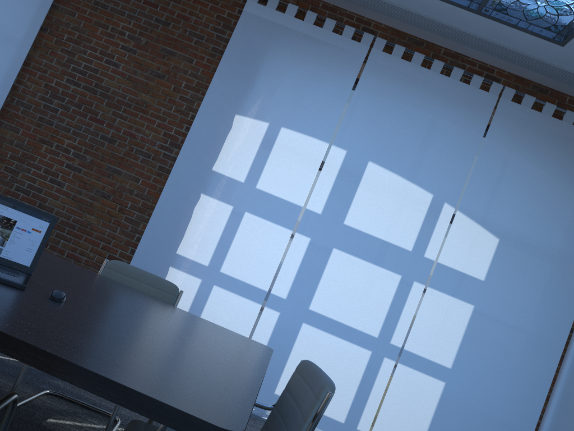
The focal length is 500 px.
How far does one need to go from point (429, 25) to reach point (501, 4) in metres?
0.75

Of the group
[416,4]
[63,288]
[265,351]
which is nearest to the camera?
[63,288]

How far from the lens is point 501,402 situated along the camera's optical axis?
4530 mm

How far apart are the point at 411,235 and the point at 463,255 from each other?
520 millimetres

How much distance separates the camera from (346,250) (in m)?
4.70

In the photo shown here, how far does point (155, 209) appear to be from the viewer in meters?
4.77

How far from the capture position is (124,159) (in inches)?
193

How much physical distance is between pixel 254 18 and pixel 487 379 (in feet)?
13.5

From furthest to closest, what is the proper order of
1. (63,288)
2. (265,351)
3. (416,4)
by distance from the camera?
(416,4) > (265,351) > (63,288)

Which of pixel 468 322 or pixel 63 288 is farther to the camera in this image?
pixel 468 322

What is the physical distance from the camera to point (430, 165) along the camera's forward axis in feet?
15.6

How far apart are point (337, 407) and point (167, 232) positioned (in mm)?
2280

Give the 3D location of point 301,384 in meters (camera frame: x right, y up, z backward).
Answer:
(0.06, -0.65, -2.18)

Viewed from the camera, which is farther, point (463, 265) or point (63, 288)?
point (463, 265)

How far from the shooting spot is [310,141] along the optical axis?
4.81 meters

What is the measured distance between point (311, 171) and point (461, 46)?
1927 millimetres

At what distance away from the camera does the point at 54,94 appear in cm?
499

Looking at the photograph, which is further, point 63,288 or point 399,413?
point 399,413

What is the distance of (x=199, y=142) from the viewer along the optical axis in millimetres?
4834

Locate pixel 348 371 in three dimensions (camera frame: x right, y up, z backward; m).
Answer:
(0.57, -1.25, -4.58)

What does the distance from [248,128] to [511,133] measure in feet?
8.35

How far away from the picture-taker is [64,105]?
4975 millimetres

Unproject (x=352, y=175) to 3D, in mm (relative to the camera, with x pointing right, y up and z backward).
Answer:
(627, 576, -4773)
